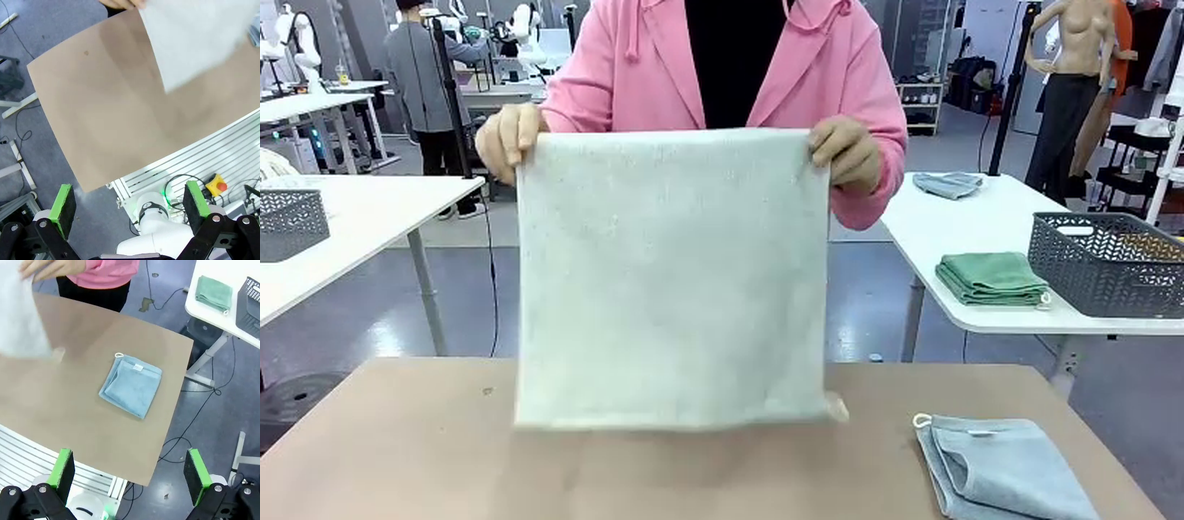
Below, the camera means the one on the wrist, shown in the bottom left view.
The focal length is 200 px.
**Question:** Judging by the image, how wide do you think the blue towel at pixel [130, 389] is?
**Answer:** 17.9 cm

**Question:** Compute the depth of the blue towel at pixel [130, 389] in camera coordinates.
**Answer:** 68.0 cm

